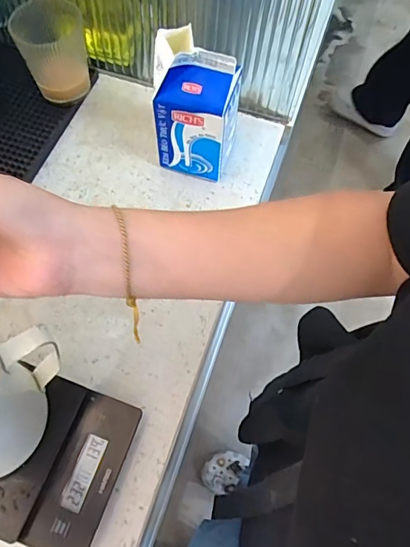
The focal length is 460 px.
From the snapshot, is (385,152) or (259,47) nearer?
(259,47)

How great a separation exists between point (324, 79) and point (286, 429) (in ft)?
4.58

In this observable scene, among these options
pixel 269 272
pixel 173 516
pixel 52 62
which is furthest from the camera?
pixel 173 516

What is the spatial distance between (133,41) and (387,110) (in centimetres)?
108.5

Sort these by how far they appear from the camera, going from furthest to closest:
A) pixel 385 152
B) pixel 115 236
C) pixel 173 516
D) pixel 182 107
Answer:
pixel 385 152, pixel 173 516, pixel 182 107, pixel 115 236

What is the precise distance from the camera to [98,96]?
1.836 feet

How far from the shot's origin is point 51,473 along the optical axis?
1.254 feet

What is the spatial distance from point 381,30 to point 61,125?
1.42 metres

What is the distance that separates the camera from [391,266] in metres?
0.30

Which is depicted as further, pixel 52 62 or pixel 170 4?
pixel 52 62

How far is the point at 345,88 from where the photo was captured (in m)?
1.50

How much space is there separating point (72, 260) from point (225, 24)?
0.36 meters

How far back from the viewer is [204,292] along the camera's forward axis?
11.36 inches

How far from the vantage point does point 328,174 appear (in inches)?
55.49

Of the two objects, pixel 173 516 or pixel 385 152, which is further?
pixel 385 152

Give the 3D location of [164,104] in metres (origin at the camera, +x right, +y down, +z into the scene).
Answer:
(-0.039, -0.163, 0.437)

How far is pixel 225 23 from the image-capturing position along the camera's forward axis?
0.48m

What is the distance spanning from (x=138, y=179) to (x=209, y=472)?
0.80 m

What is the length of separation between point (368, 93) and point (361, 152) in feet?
0.58

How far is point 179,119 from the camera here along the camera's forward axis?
44.6 cm

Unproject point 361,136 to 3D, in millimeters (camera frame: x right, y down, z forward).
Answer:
(496, -434, 1454)

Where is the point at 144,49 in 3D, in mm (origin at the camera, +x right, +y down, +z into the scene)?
(-74, -273, 548)

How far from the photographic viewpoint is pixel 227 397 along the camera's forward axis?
1210mm
